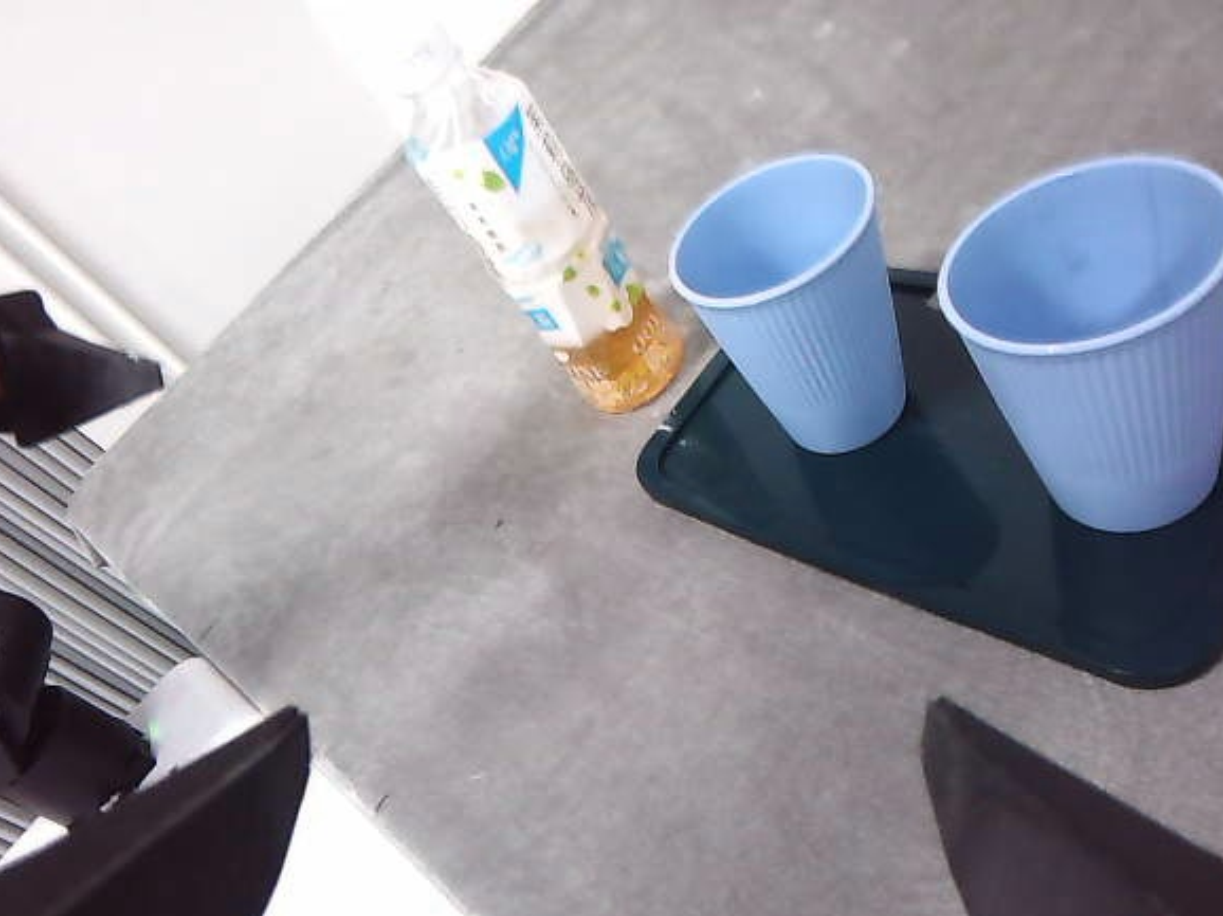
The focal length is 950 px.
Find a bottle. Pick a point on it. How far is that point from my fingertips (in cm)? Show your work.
Where the fingertips would meet: at (623, 733), depth ≈ 12.3 cm
Bottle: at (483, 147), depth ≈ 39.3 cm
Ahead = object depth - fingertip depth = 39.3 - 12.3 = 27.0 cm
Right of the fingertips ≈ -5.5 cm
Down from the fingertips ≈ -17.7 cm
Distance = sqrt(ahead^2 + right^2 + down^2) = sqrt(27.0^2 + (-5.5)^2 + (-17.7)^2) = 32.7 cm
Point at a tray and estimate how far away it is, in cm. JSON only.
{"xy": [934, 517], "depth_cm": 38.3}
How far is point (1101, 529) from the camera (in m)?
0.345
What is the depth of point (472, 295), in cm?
68.1
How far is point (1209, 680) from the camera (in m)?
0.303
